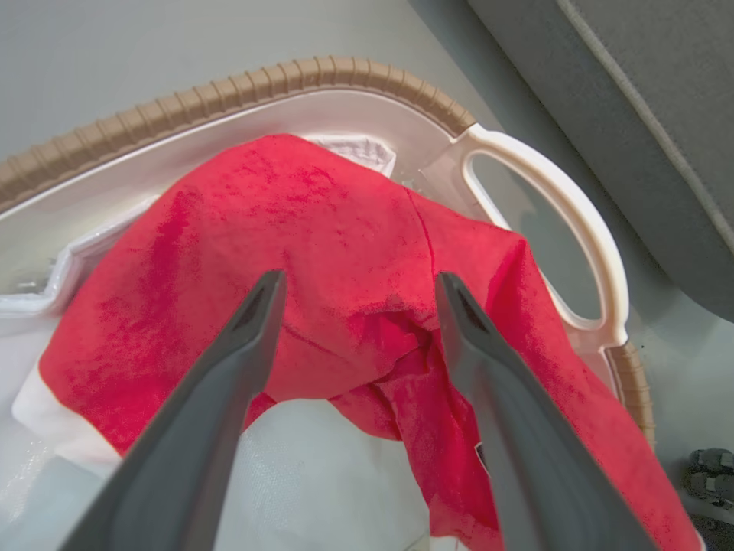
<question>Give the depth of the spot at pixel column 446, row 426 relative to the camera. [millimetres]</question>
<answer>179</answer>
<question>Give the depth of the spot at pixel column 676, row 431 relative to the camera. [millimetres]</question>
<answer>381</answer>
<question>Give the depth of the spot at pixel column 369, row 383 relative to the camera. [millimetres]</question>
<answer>178</answer>
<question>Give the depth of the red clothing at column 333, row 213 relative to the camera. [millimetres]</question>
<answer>138</answer>
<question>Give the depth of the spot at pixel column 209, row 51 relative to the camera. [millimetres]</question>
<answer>282</answer>
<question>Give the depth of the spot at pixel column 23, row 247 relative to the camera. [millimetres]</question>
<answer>114</answer>
